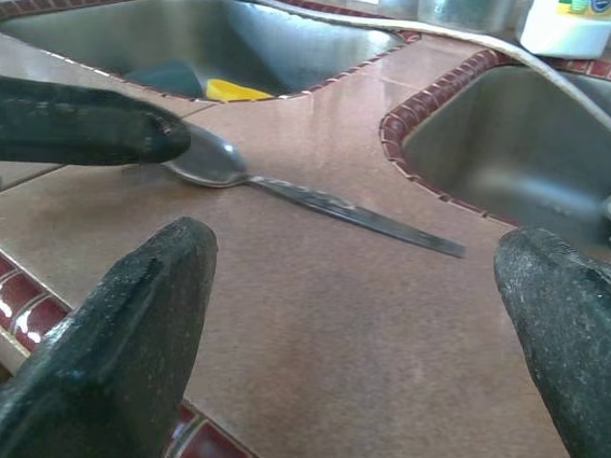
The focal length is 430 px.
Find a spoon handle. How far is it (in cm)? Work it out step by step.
Location: (322, 203)
Opposite edges: (250, 178), (465, 252)
Size in pixels = √((465 - 250)² + (252 - 178)²) = 227 px
Physical size ≈ 11.0 cm
Depth = focal length × physical size / size in pixels = 430 × 11.0 / 227 = 20.8 cm
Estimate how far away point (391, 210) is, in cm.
20.6
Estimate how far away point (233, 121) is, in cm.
27.6
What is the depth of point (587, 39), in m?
0.418
